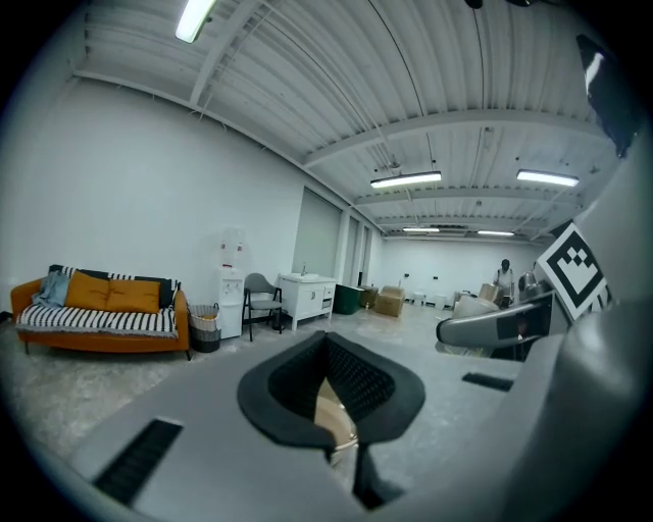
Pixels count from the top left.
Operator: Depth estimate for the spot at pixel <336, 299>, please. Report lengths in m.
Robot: 3.32 m
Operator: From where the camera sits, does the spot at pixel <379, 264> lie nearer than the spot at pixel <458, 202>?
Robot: nope
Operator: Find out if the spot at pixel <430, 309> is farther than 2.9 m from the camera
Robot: yep
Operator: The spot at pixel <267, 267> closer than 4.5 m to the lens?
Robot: yep
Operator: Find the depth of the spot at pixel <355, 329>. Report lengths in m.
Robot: 2.51 m
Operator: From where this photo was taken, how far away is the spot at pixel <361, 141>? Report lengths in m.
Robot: 1.72 m
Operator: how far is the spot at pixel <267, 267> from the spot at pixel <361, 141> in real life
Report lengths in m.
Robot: 2.24 m
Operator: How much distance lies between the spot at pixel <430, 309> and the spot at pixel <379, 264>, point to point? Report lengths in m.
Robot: 2.45 m
